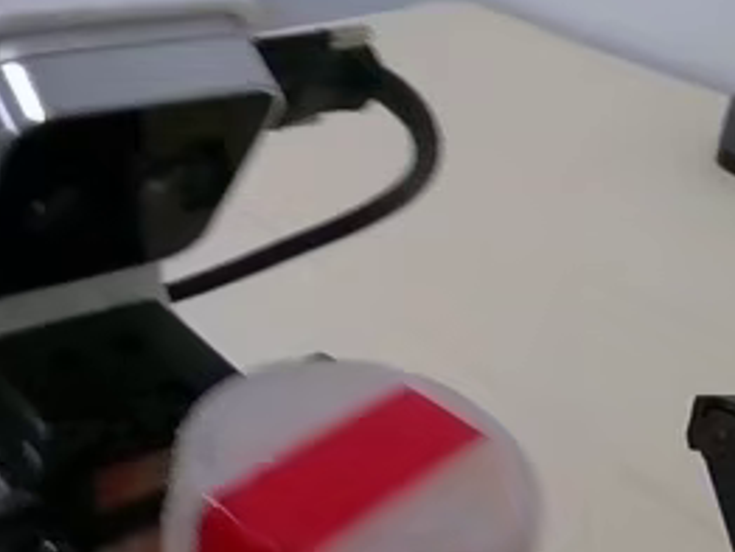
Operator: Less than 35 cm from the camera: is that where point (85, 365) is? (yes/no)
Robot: yes
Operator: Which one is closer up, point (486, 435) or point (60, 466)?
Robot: The nearer one is point (486, 435).
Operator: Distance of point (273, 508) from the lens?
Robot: I'd say 11 cm.
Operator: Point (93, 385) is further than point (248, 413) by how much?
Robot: Point (93, 385) is 5 cm farther back.
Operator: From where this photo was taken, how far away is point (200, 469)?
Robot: The camera is 11 cm from point (200, 469).
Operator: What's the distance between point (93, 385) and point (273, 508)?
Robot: Straight line: 7 cm.
